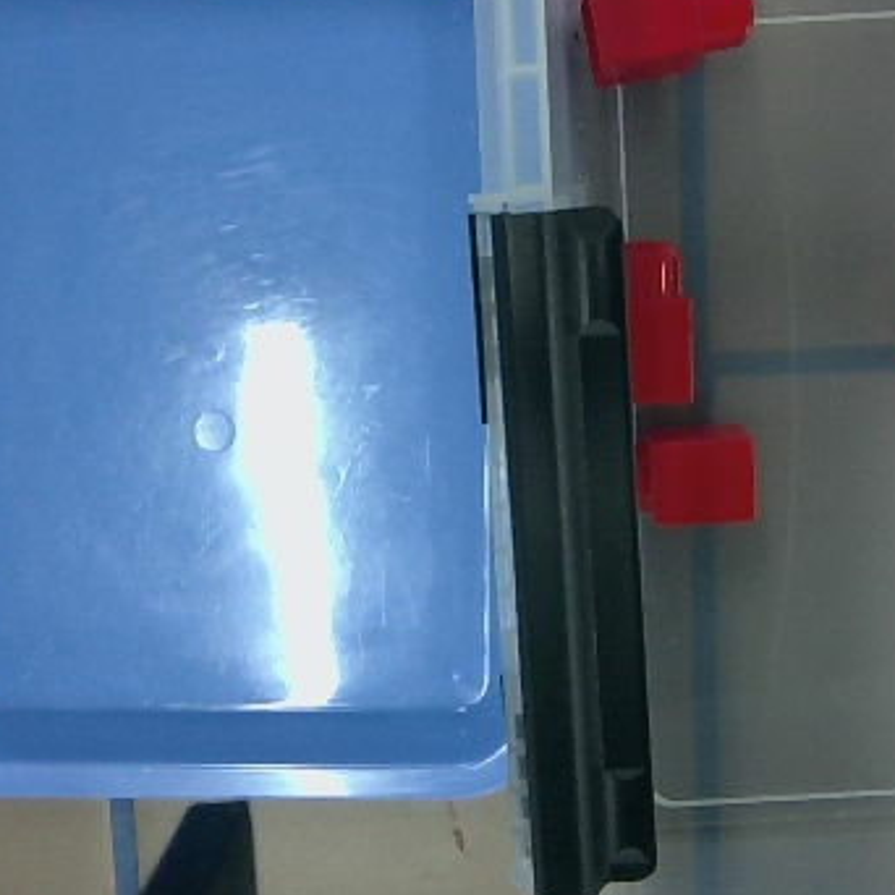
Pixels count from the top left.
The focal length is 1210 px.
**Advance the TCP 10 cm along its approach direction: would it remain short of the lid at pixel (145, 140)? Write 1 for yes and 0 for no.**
1

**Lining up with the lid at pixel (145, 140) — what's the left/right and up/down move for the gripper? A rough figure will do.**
Left by 15 cm, then up by 12 cm

